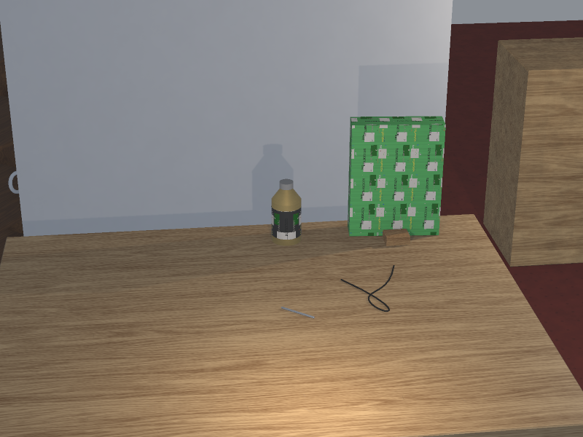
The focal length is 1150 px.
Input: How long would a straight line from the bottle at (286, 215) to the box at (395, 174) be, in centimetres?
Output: I get 25 cm.
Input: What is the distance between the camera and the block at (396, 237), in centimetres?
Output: About 246 cm.
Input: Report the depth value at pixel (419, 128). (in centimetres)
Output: 241 cm.
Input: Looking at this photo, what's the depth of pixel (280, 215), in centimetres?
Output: Pixel (280, 215) sits about 244 cm away.
